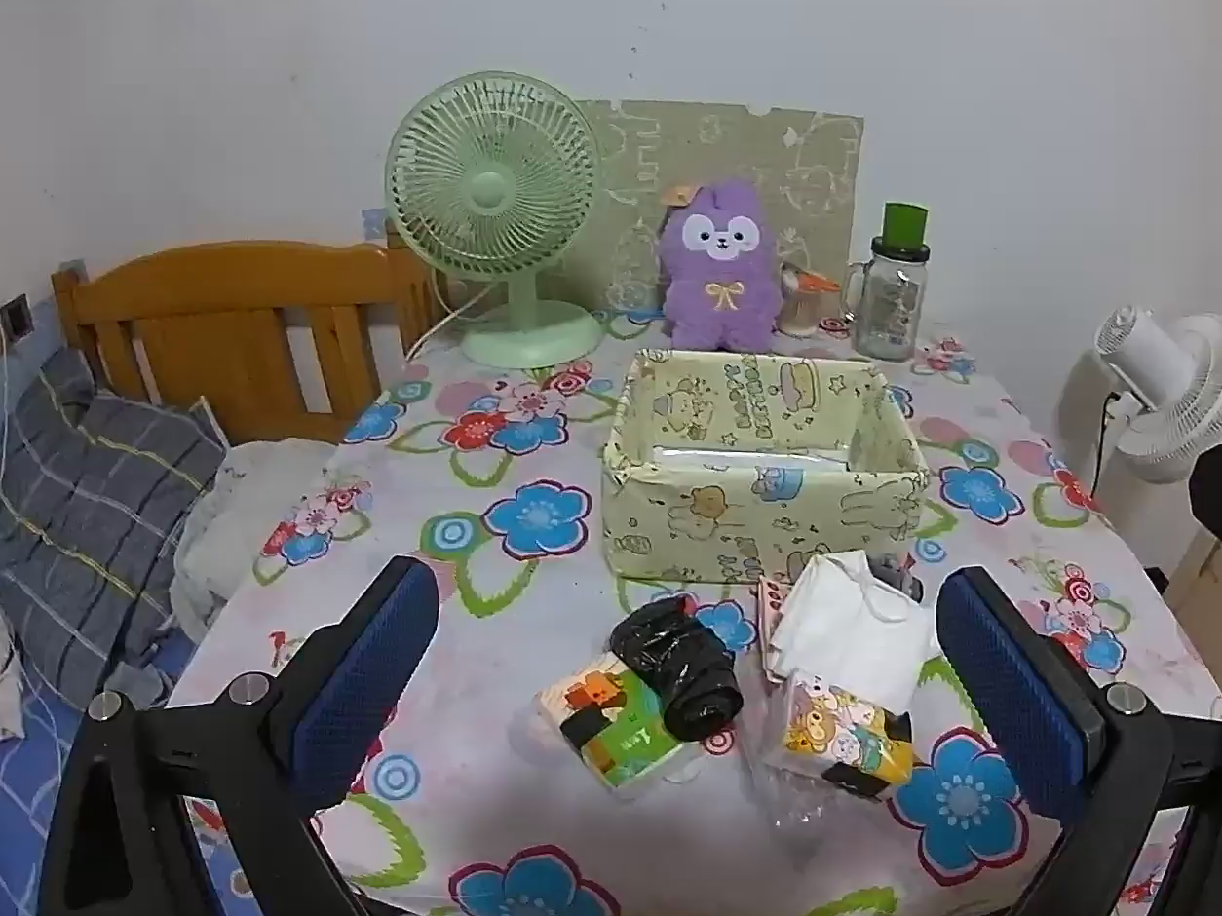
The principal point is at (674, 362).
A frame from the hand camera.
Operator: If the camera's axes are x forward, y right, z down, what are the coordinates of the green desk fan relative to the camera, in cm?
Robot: (50.3, -17.7, -20.7)
